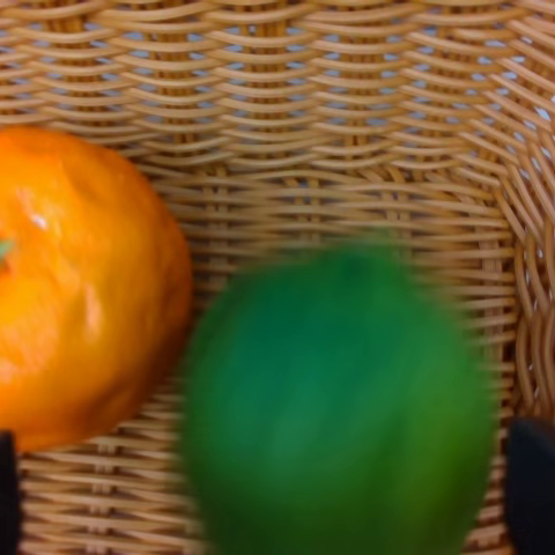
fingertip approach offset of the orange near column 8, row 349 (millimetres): 31
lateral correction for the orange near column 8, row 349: left
